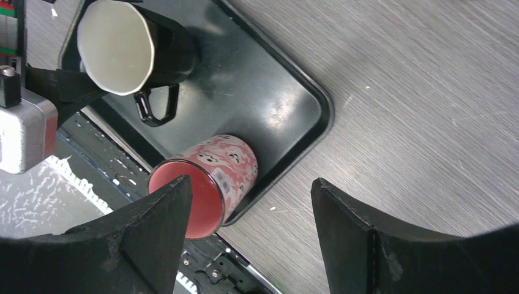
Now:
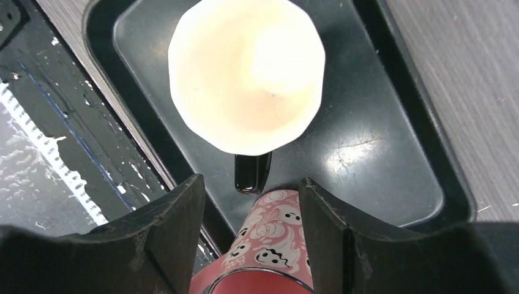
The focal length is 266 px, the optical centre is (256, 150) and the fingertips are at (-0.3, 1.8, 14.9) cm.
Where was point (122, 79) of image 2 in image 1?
[94, 100]
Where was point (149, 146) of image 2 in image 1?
[123, 141]
